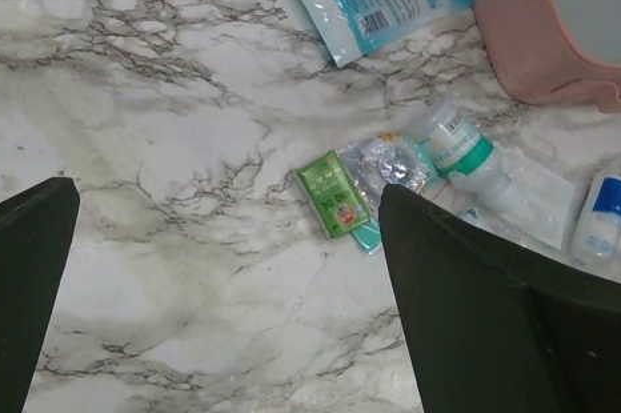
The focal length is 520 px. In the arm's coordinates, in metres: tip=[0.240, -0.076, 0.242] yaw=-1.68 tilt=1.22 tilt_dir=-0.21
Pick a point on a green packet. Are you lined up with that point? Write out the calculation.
Green packet: at (331, 192)
Where the gripper would land if it went straight down: (147, 263)
Offset right in the picture ~ 0.131 m
Offset up in the picture ~ 0.053 m
Picture right, in the arm's axes = (cos(yaw), sin(yaw)) = (cos(-1.68), sin(-1.68)) = (-0.109, -0.994)
Picture up, in the arm's axes = (-sin(yaw), cos(yaw)) = (0.994, -0.109)
Move = offset right * picture right + offset up * picture up = 0.131 * (-0.109, -0.994) + 0.053 * (0.994, -0.109) = (0.038, -0.136) m
Target = tip + move = (0.240, -0.076) + (0.038, -0.136) = (0.278, -0.212) m
Length of the move = sqrt(0.038**2 + (-0.136)**2) = 0.141 m
Lined up (within 0.02 m)? 0.141 >= 0.02, so no
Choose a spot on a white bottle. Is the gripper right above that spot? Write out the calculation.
White bottle: at (601, 225)
Where the gripper would land if it went straight down: (147, 263)
Offset right in the picture ~ 0.378 m
Offset up in the picture ~ 0.036 m
Picture right, in the arm's axes = (cos(yaw), sin(yaw)) = (cos(-1.68), sin(-1.68)) = (-0.109, -0.994)
Picture up, in the arm's axes = (-sin(yaw), cos(yaw)) = (0.994, -0.109)
Move = offset right * picture right + offset up * picture up = 0.378 * (-0.109, -0.994) + 0.036 * (0.994, -0.109) = (-0.005, -0.380) m
Target = tip + move = (0.240, -0.076) + (-0.005, -0.380) = (0.235, -0.456) m
Length of the move = sqrt((-0.005)**2 + (-0.380)**2) = 0.380 m
Lined up (within 0.02 m)? 0.380 >= 0.02, so no
